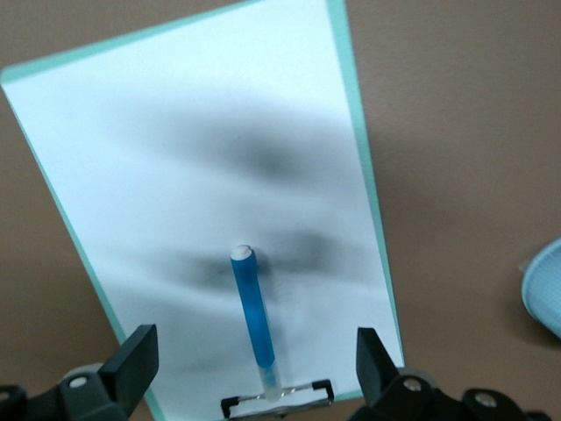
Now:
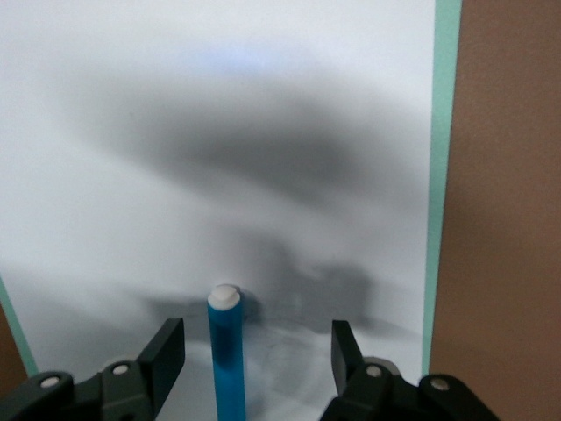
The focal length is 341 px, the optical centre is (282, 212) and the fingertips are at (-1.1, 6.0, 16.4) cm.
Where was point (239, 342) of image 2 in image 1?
[257, 283]
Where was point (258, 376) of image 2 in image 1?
[274, 307]
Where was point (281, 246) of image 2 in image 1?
[272, 218]
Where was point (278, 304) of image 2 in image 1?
[278, 256]
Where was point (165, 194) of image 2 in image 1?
[190, 186]
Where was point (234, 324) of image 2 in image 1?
[251, 270]
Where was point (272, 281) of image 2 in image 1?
[270, 241]
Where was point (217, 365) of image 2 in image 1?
[244, 299]
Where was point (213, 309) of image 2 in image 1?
[234, 260]
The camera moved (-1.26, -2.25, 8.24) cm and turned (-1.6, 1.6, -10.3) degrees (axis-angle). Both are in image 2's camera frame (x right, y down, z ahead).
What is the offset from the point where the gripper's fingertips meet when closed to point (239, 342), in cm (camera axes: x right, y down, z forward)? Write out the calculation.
Match in image 1: (257, 283)
Lens distortion: small
With the camera's turn undone = (257, 283) rotated by (1.6, -1.6, 10.3) degrees = (236, 267)
Shift in y = 267 - 342 = -75 px
Pixels from centre = 267 - 212 = 55 px
Depth = (focal length × move down - pixels from centre × move ahead) / shift = (341 × (-2.25) - 55 × 8.24) / (-75) = (-767.25 - 453.2) / (-75) = -1220.45 / (-75) = 16.3 cm
Right of the camera = (x - centre x) × depth / focal length = (239 - 282) × 16.3 / 341 = -2.1 cm
Down from the camera = (y - centre y) × depth / focal length = (342 - 212) × 16.3 / 341 = 6.2 cm
From the fingertips = (right, down, depth) - fingertips = (-2.1, 6.2, 16.3) - (-1.1, 6.0, 16.4) = (-1.0, 0.2, -0.1) cm
If I closed now, would that point be between the fingertips? yes
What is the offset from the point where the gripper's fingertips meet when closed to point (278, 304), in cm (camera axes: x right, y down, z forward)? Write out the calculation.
Match in image 1: (278, 256)
Lens distortion: small
With the camera's turn undone = (278, 256) rotated by (1.6, -1.6, 10.3) degrees = (262, 244)
Shift in y = 244 - 304 = -60 px
Pixels from centre = 244 - 212 = 32 px
Depth = (focal length × move down - pixels from centre × move ahead) / shift = (341 × (-2.25) - 32 × 8.24) / (-60) = (-767.25 - 263.68) / (-60) = -1030.93 / (-60) = 17.2 cm
Right of the camera = (x - centre x) × depth / focal length = (278 - 282) × 17.2 / 341 = -0.2 cm
Down from the camera = (y - centre y) × depth / focal length = (304 - 212) × 17.2 / 341 = 4.6 cm
From the fingertips = (right, down, depth) - fingertips = (-0.2, 4.6, 17.2) - (-1.1, 6.0, 16.4) = (0.9, -1.4, 0.8) cm
If I closed now, would that point be between the fingertips? maybe
